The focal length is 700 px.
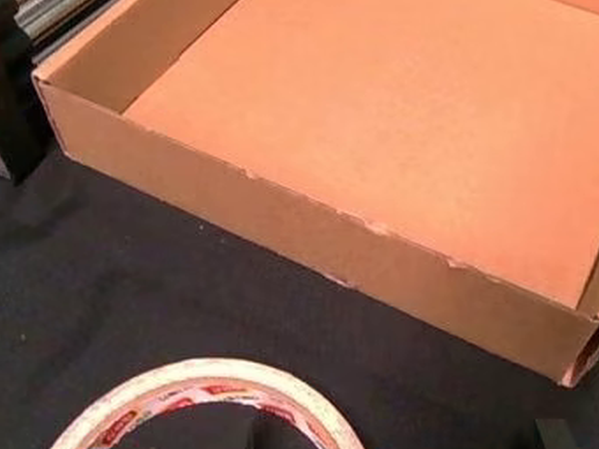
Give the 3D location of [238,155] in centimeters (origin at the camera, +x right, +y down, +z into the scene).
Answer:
(-2.2, -2.6, 26.7)

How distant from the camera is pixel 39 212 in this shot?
0.253 meters

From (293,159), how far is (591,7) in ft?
0.559

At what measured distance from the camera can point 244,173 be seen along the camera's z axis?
21.4cm

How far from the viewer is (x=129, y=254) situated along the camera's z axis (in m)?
0.241

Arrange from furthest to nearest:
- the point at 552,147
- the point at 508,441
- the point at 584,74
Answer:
the point at 584,74
the point at 552,147
the point at 508,441

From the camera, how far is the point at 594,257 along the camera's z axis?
0.233 meters

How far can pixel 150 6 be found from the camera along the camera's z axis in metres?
0.272

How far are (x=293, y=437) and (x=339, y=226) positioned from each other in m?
0.063

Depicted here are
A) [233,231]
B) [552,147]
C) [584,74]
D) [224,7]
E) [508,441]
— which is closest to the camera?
[508,441]

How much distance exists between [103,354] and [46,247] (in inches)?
1.90

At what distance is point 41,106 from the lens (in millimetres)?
258

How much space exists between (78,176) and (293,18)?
12.2cm

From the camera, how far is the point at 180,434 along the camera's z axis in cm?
20.2

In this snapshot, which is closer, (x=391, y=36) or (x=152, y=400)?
(x=152, y=400)

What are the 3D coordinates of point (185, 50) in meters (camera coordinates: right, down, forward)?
(-0.048, -0.075, 0.304)

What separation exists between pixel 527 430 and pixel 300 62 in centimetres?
17.8

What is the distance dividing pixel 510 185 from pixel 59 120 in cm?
16.4

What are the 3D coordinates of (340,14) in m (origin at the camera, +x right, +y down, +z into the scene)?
(0.019, -0.097, 0.320)

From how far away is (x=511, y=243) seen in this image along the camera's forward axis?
23.8 cm

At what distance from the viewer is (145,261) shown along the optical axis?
0.238 m

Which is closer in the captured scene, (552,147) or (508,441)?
(508,441)

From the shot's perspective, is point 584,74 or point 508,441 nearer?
point 508,441
